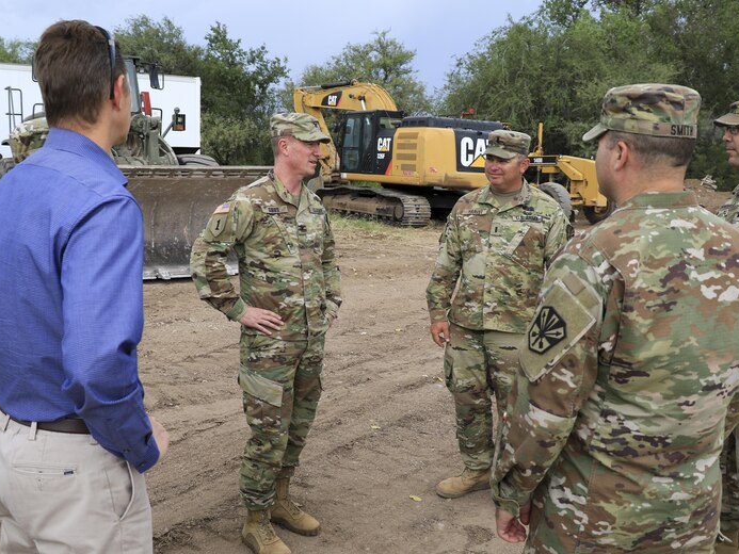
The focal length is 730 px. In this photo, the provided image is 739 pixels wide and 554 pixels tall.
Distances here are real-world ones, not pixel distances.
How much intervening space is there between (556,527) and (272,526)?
192 centimetres

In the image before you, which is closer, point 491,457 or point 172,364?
point 491,457

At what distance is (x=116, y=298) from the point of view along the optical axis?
5.40 feet

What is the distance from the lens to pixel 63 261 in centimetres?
166

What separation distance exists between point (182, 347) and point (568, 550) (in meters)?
5.05

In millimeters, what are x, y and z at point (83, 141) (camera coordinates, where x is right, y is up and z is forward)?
(-695, 331, 1788)

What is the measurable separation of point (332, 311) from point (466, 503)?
1.33 m

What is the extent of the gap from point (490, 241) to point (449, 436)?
156 cm

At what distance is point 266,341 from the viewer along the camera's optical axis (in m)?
3.41

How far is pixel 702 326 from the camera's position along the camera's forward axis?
6.11 feet

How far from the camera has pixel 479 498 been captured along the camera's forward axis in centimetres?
410

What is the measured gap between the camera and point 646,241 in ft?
6.10

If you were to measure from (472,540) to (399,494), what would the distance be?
556 millimetres

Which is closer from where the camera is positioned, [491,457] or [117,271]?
[117,271]

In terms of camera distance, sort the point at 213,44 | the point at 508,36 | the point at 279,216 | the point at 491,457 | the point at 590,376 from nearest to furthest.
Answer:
the point at 590,376, the point at 279,216, the point at 491,457, the point at 508,36, the point at 213,44

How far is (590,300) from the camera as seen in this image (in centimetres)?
185

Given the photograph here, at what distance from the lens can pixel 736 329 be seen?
190cm

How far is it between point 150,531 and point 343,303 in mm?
6312

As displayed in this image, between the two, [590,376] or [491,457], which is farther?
[491,457]

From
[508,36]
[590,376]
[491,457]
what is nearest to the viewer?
[590,376]

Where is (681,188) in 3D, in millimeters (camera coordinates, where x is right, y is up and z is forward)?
(837, 239, 1944)

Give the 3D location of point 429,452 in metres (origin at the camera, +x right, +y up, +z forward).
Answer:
(0.38, -1.11, 4.63)

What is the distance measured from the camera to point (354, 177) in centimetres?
1690
